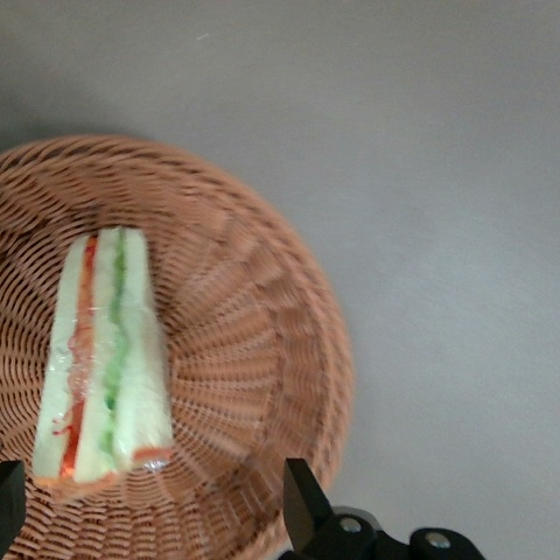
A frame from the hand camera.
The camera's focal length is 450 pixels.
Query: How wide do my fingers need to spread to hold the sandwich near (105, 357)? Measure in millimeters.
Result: 65 millimeters.
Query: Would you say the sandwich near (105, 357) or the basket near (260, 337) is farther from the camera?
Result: The basket.
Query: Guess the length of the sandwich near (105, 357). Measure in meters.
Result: 0.145 meters.
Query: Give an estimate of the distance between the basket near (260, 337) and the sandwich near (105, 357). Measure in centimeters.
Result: 10.7 centimeters.
